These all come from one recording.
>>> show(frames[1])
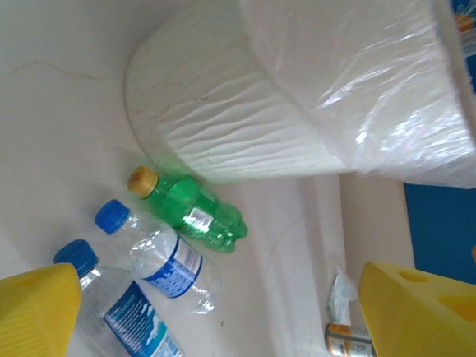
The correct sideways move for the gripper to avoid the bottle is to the right.
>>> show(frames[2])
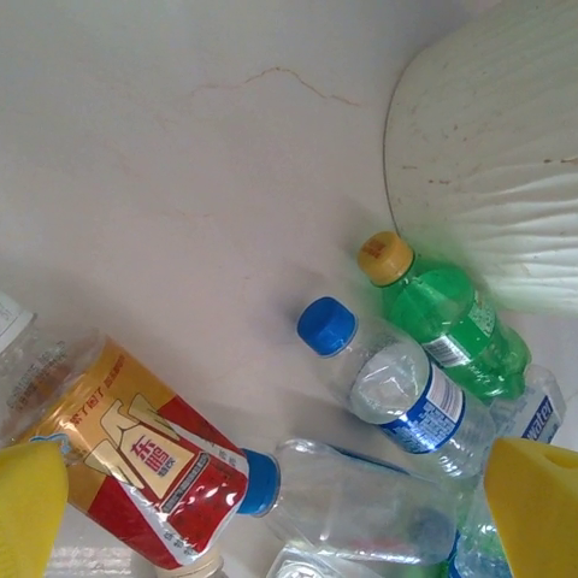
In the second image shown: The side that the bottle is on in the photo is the right.
